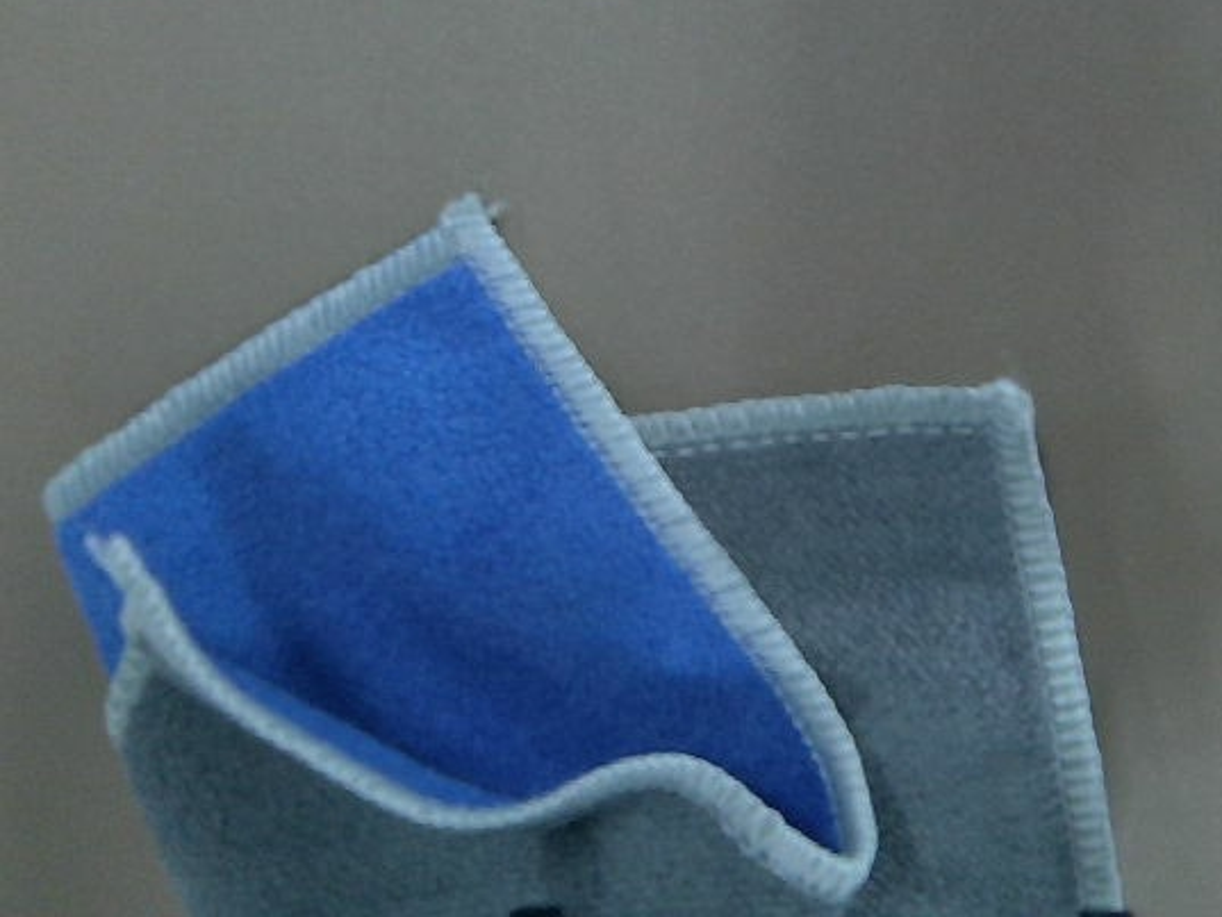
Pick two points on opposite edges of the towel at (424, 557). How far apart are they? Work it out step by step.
True size ~ 15.1 cm
Edges: (64, 557), (1059, 557)
Size in the image = 1059 - 64 = 995 px
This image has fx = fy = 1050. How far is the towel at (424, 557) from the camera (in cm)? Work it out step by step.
Depth = focal length * true size / size in the image = 1050 * 15.1 / 995 = 15.9 cm
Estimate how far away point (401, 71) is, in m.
0.163
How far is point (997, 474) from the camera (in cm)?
15.3
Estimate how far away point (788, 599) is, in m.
0.157
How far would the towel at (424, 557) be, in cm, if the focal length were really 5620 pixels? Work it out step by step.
Depth = focal length * true size / size in the image = 5620 * 15.1 / 995 = 85.3 cm
